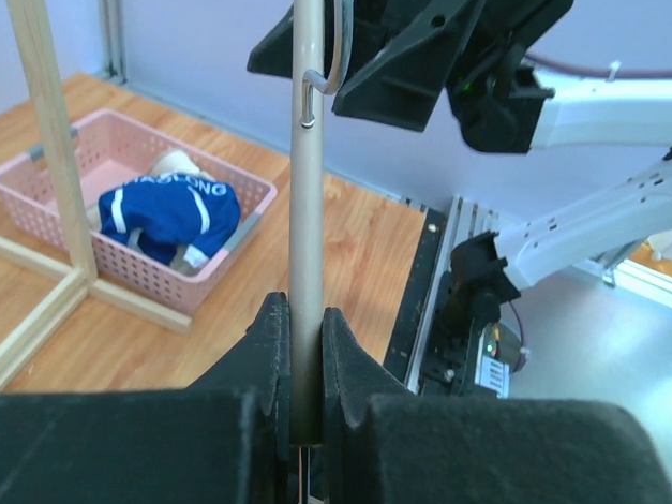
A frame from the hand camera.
1. What margin of depth does the surface at x=212, y=61 have over the surface at x=590, y=472?
My estimate is 83.2 centimetres.
2. Distance from the surface at x=590, y=237 to the surface at x=590, y=472?
Around 53.3 centimetres.
3. Of the surface at x=541, y=23 and the surface at x=588, y=133, which is a longer way from the camera?
The surface at x=588, y=133 lies farther out.
4. Order the surface at x=517, y=47 and the surface at x=570, y=59 by distance to the camera: which is closest?
The surface at x=517, y=47 is closest.
5. Tell me the distance from the viewpoint to the surface at x=590, y=237.
50.1 centimetres from the camera.
